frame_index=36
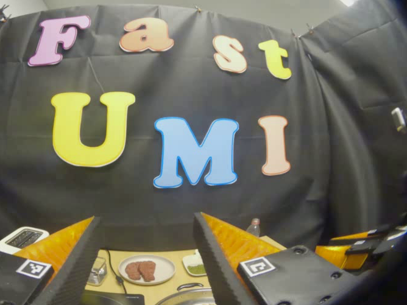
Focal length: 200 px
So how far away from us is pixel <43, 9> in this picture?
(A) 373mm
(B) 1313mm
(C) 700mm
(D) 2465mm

B

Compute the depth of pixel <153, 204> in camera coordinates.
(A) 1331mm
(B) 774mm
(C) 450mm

B

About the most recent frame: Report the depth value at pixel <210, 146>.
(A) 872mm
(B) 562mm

A

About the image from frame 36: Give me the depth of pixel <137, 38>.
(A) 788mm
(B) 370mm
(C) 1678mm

A

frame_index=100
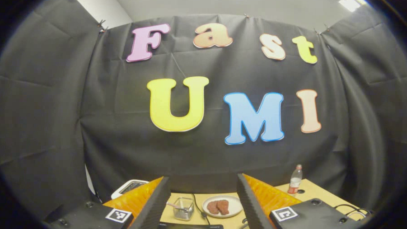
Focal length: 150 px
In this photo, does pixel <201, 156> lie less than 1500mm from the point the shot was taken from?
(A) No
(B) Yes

B

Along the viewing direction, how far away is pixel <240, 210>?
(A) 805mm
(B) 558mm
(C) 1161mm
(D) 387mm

B

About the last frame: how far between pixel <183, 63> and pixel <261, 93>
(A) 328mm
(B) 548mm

B

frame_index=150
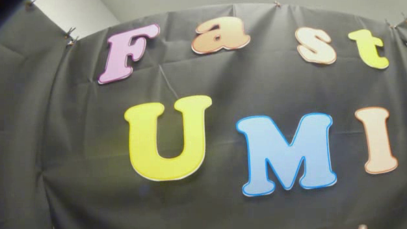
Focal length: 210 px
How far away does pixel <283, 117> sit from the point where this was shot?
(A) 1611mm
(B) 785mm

B

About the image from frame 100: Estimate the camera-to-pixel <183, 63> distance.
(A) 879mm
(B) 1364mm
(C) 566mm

A

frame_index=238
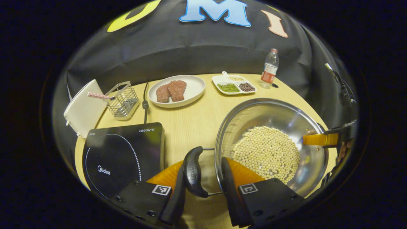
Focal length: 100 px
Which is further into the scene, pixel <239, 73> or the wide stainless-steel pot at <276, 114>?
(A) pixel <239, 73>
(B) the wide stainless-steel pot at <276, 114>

A

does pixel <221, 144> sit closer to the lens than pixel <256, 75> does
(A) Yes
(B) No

A

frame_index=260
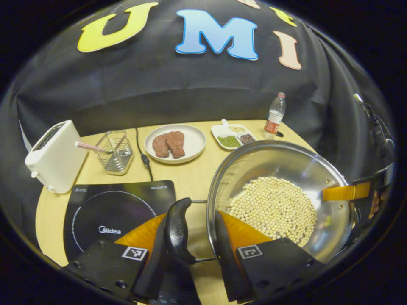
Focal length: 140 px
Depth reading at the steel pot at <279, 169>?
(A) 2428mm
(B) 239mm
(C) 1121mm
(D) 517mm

B

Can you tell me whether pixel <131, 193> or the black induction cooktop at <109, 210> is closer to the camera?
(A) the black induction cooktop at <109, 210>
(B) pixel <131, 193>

A

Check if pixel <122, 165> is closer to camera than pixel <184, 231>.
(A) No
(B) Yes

A

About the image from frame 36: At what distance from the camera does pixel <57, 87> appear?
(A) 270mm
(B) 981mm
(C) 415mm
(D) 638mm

D

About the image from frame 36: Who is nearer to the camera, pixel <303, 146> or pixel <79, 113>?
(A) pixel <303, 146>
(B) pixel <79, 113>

B

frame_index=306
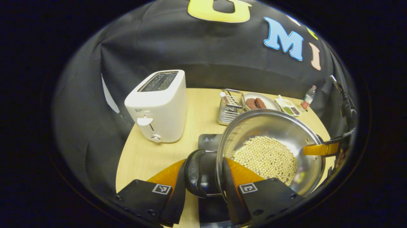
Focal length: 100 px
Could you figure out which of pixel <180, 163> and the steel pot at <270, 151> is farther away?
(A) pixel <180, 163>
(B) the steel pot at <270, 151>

B

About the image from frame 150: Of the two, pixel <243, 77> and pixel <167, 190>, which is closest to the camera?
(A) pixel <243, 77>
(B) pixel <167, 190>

B

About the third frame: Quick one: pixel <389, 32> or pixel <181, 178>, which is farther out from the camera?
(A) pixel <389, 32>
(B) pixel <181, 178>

A

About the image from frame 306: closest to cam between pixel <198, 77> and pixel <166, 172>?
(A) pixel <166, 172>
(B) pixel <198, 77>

A

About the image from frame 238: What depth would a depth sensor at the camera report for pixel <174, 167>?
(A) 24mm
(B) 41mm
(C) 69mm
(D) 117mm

D

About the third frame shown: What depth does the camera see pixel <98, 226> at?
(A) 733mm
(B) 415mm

A

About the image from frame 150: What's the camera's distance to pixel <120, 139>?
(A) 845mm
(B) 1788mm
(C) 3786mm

A

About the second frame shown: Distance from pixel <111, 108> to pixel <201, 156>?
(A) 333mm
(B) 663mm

B

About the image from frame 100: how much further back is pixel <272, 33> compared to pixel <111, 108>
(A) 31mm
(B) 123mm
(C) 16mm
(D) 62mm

B

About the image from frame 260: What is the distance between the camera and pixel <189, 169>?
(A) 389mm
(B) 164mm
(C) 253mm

A

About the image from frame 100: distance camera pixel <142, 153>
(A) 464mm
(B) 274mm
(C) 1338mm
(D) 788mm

D

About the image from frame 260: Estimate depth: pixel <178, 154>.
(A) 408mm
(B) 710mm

A

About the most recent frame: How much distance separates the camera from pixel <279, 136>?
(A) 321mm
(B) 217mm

B

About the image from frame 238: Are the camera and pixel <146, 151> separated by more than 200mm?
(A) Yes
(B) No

B

